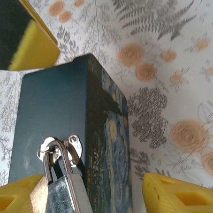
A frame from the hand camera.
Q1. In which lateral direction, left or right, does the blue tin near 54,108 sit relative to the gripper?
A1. Left.

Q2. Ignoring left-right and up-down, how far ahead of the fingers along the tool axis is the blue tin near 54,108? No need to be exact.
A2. Roughly 7 centimeters.

